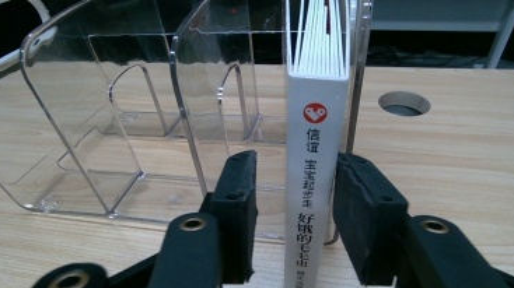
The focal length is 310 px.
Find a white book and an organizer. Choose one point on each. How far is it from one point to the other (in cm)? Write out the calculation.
White book: pixel (307, 123), depth ≈ 8.4 cm
Organizer: pixel (72, 146), depth ≈ 17.7 cm
Offset across the image ≈ 12.7 cm
Depth offset = 17.7 − 8.4 = 9.3 cm
Total distance = √(offset across the image² + depth offset²) = √(12.7² + 9.3²) = 15.7 cm
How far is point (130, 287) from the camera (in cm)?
6.3
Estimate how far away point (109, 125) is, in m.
0.21
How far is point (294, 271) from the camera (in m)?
0.14
